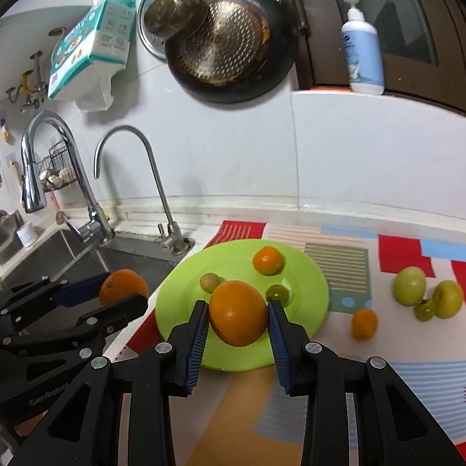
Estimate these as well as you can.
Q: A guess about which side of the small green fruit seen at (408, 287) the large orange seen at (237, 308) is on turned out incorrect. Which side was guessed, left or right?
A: Right.
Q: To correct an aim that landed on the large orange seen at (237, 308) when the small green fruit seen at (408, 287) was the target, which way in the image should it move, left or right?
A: Right.
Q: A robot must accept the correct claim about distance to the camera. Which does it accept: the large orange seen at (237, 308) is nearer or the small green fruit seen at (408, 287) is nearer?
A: The large orange is nearer.
